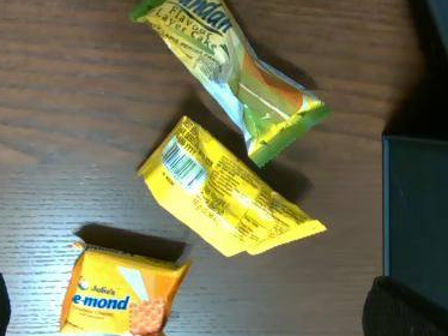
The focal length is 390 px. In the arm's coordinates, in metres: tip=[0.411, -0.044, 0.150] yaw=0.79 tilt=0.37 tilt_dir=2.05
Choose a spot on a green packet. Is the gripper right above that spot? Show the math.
Green packet: pixel (270, 106)
Spot straight below the gripper: (155, 188)
Error right in the picture ≈ 0.063 m
Error up in the picture ≈ 0.049 m
Picture right, in the arm's axes = (cos(yaw), sin(yaw)) = (cos(0.79), sin(0.79)) = (0.704, 0.710)
Picture up, in the arm's axes = (-sin(yaw), cos(yaw)) = (-0.710, 0.704)
Move = error right · picture right + error up · picture up = 0.063 · (0.704, 0.710) + 0.049 · (-0.710, 0.704) = (0.010, 0.079) m
Goal = tip + move = (0.411, -0.044) + (0.010, 0.079) = (0.421, 0.035) m
Length of the move = √(0.010² + 0.079²) = 0.080 m
Lined up (within 0.02 m)? 0.080 ≥ 0.02, so no
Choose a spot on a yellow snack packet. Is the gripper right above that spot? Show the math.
Yellow snack packet: pixel (206, 187)
Spot straight below the gripper: (155, 188)
Error right in the picture ≈ 0.029 m
Error up in the picture ≈ 0.002 m
Picture right, in the arm's axes = (cos(yaw), sin(yaw)) = (cos(0.79), sin(0.79)) = (0.704, 0.710)
Picture up, in the arm's axes = (-sin(yaw), cos(yaw)) = (-0.710, 0.704)
Move = error right · picture right + error up · picture up = 0.029 · (0.704, 0.710) + 0.002 · (-0.710, 0.704) = (0.019, 0.022) m
Goal = tip + move = (0.411, -0.044) + (0.019, 0.022) = (0.430, -0.022) m
Length of the move = √(0.019² + 0.022²) = 0.029 m
Lined up (within 0.02 m)? 0.029 ≥ 0.02, so no
